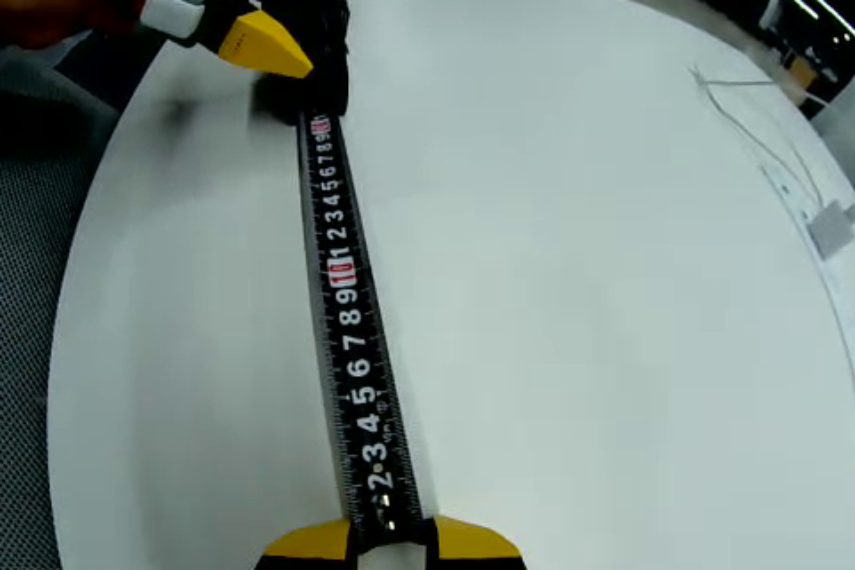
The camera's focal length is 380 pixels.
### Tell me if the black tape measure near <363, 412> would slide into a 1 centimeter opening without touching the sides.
No.

